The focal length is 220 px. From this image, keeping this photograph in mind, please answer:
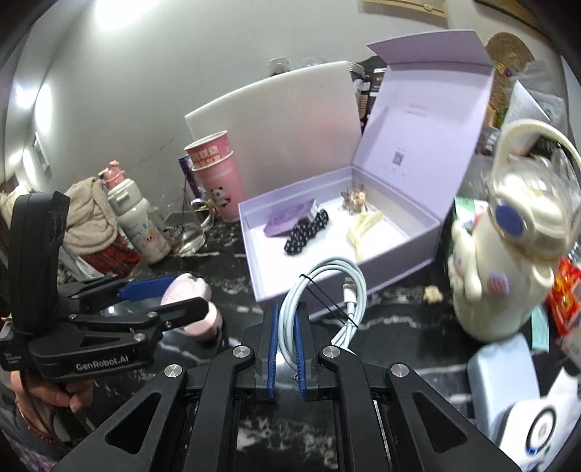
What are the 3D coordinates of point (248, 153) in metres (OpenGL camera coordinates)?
(-0.074, 0.184, -0.407)

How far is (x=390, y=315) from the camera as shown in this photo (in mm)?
212

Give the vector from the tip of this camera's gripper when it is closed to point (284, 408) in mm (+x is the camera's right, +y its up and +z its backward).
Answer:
(-3, -111, -38)

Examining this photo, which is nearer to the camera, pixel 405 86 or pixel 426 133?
pixel 426 133

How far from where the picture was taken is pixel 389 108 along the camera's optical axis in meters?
0.285

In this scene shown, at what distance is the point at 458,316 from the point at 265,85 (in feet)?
1.392

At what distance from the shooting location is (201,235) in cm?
40.7

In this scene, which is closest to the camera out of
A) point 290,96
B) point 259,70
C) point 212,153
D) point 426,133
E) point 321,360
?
point 321,360

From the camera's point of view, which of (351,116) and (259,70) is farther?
(259,70)

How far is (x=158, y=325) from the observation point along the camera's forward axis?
4.62 inches

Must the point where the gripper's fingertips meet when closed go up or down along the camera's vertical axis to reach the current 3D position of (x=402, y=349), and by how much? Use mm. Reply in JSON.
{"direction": "down", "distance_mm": 62}

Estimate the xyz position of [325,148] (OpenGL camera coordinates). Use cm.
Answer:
(7.1, 17.9, -37.2)

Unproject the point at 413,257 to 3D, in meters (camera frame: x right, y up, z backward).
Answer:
(0.148, -0.012, -0.230)

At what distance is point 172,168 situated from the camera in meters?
0.767

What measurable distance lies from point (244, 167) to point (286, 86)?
185 mm

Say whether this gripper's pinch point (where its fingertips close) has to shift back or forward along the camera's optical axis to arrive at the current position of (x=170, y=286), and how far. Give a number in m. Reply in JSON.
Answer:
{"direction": "forward", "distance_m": 0.061}

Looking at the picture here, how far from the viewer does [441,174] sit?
208 millimetres

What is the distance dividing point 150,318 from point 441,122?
0.353 m

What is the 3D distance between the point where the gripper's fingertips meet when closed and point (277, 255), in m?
0.205

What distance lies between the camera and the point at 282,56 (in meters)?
0.429

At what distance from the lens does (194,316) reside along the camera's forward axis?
15.0cm

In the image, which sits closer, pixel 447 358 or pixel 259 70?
pixel 447 358

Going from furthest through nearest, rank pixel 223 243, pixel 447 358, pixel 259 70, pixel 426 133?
1. pixel 259 70
2. pixel 223 243
3. pixel 426 133
4. pixel 447 358

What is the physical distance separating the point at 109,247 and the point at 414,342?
1078mm

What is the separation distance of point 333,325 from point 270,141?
33.0cm

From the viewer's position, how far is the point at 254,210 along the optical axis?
0.386m

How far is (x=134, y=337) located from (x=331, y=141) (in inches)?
15.53
